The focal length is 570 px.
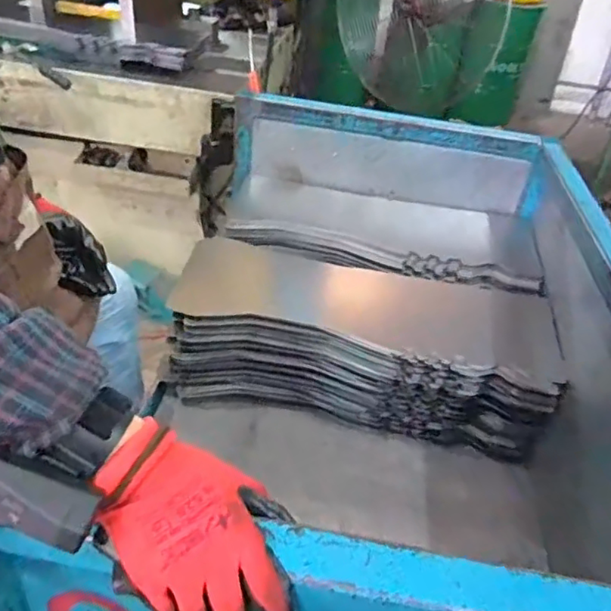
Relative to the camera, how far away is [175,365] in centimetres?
94.5

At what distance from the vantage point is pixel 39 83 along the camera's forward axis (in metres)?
1.32

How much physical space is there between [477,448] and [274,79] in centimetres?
139.6

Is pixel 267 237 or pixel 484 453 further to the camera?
pixel 267 237

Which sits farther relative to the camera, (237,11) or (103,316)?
(237,11)

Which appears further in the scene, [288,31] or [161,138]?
[288,31]

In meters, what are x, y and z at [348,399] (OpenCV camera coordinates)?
(0.071, 0.156, 0.951)

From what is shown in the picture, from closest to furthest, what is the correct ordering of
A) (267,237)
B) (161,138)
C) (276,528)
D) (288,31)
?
(276,528) → (267,237) → (161,138) → (288,31)

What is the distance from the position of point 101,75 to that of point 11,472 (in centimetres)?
120.6

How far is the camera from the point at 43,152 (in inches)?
60.29

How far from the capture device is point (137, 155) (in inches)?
57.69

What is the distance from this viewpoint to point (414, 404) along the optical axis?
93.3 centimetres

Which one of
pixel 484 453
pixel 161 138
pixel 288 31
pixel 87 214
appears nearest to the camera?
pixel 484 453

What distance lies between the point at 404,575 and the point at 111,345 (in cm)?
72.2

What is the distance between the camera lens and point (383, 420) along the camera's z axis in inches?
37.66

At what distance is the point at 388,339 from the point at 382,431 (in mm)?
219

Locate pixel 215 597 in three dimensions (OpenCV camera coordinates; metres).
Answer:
(-0.053, 0.171, 0.336)

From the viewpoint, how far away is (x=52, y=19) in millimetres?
1484

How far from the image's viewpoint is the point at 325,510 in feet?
2.78

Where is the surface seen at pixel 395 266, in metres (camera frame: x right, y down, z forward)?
(0.169, -0.073, 1.072)

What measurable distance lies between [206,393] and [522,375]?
19.78 inches

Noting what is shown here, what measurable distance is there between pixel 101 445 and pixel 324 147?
925 millimetres

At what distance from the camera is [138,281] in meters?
1.57
